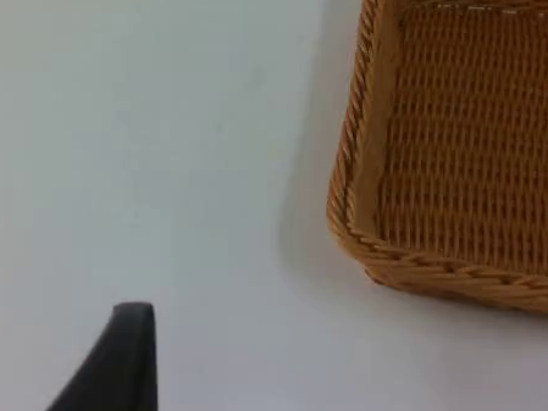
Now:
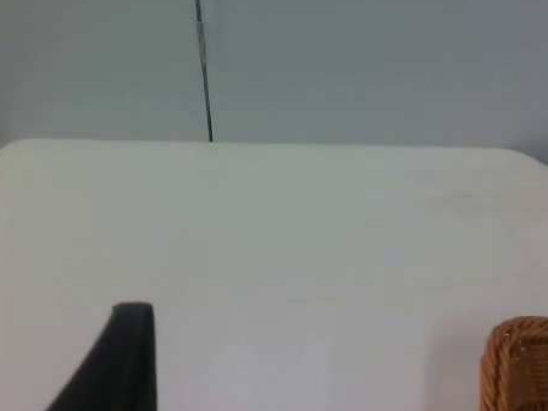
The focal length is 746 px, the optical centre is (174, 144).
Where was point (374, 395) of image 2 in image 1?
[278, 20]
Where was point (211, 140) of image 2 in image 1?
out of view
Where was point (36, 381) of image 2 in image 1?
out of view
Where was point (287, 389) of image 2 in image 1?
[201, 22]
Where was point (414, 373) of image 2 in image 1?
[314, 4]
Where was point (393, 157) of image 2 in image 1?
out of view
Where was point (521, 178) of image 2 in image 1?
out of view
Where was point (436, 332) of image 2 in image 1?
out of view
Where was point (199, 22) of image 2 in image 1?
out of view
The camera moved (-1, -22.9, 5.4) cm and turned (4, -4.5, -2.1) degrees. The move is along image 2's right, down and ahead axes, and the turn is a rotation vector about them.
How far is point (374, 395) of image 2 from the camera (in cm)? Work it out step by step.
Same point in image 1: (278, 20)
Lens distortion: small
Corrected for the turn = (278, 20) rotated by (-4, 4.5, 2.1) degrees = (341, 77)
Shift in y = 77 - 395 = -318 px
Pixels from centre = 77 - 144 = -67 px
Depth = (focal length · move down - pixels from centre · move ahead) / shift = (746 · (-22.9) - (-67) · 5.4) / (-318) = (-17083.4 - (-361.8)) / (-318) = -16721.6 / (-318) = 52.6 cm
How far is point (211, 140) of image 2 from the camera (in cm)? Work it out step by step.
Same point in image 1: out of view, so can't triangulate
Estimated depth ≈ 71.4 cm
